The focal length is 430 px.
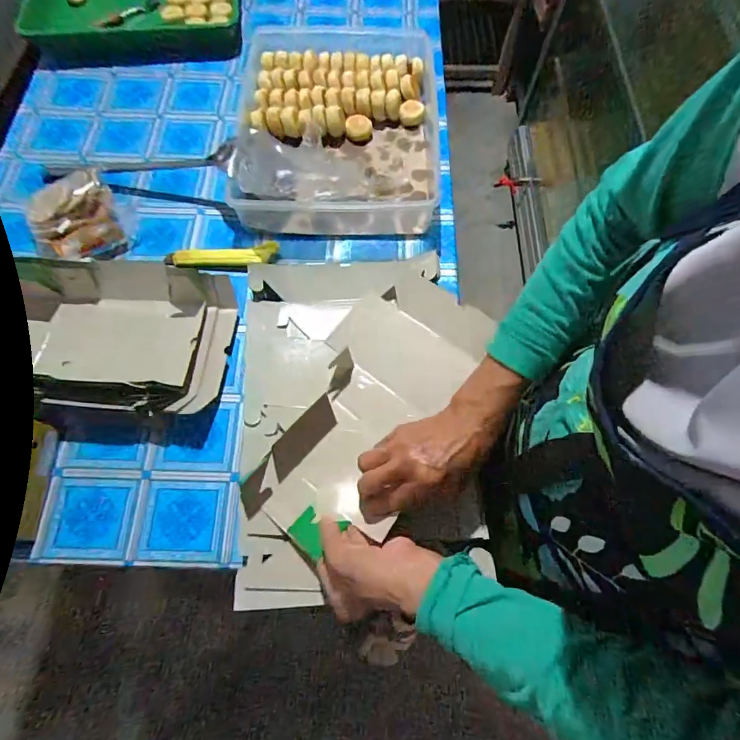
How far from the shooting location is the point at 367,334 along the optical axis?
0.534 meters

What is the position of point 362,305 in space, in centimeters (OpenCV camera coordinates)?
(-1.0, -8.1, 53.9)

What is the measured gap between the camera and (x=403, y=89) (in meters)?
0.670

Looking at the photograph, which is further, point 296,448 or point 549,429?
point 296,448

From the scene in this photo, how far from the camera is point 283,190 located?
0.573 metres

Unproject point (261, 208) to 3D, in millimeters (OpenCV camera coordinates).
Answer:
(-138, -206, 549)

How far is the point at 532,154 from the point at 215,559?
1.502 m

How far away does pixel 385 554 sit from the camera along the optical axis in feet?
1.192

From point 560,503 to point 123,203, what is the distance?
664 millimetres

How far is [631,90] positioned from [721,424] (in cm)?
162.3

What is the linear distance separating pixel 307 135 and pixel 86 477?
1.803 feet

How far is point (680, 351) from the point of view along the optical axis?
19.5 centimetres

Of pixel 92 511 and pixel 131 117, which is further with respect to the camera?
pixel 131 117

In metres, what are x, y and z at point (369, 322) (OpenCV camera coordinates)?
(-0.001, -0.060, 0.536)

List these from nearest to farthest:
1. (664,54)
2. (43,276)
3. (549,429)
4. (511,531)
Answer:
1. (549,429)
2. (511,531)
3. (43,276)
4. (664,54)

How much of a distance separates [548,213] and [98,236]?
132.9cm

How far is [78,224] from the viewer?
560 mm

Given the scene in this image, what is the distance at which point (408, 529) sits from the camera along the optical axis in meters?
0.453

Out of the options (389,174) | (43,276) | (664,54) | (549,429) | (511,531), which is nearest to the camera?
(549,429)

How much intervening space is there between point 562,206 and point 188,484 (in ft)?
4.641

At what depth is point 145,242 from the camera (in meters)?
0.597

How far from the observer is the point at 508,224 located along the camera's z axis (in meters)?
1.462

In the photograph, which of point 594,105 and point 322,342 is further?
point 594,105
